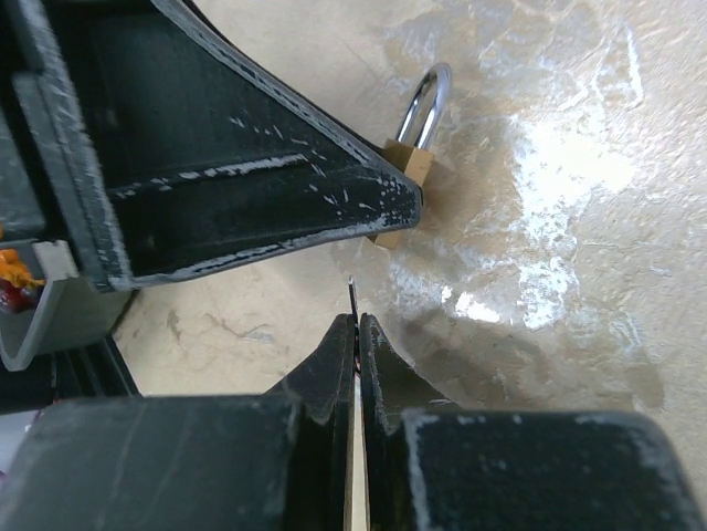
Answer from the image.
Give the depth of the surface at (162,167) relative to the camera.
11 cm, roughly.
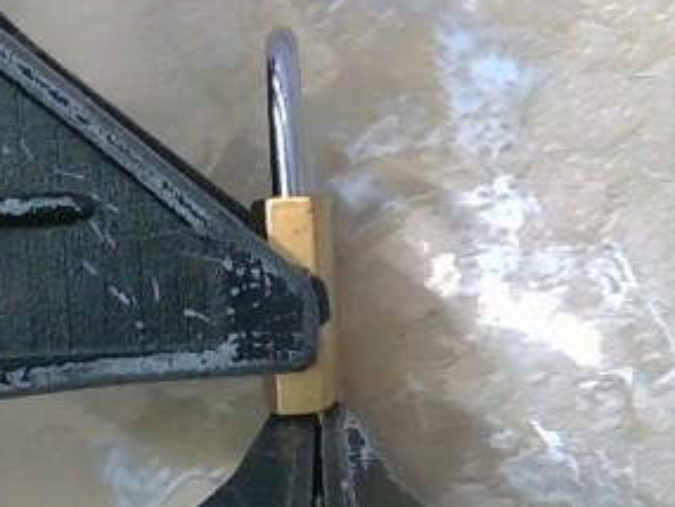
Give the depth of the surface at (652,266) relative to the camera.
15 cm, roughly.
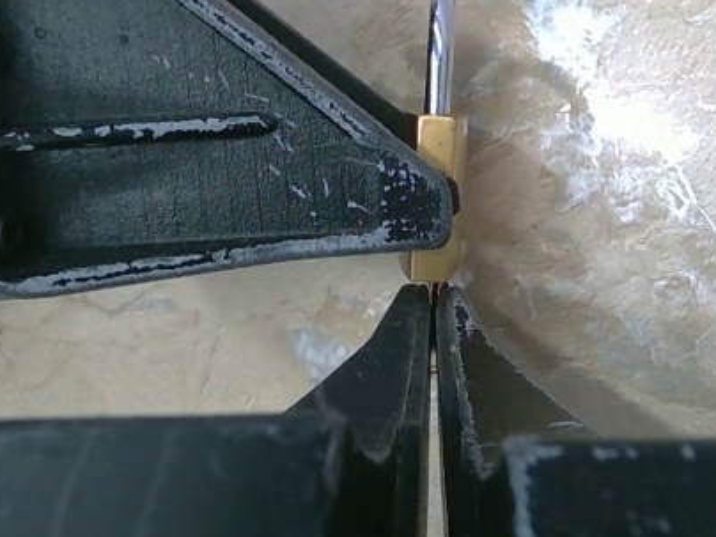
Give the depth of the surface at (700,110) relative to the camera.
13 cm, roughly.
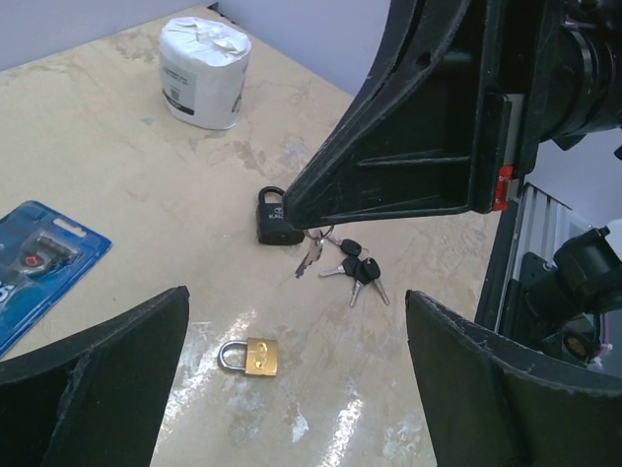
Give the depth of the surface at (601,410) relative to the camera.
5 cm, roughly.
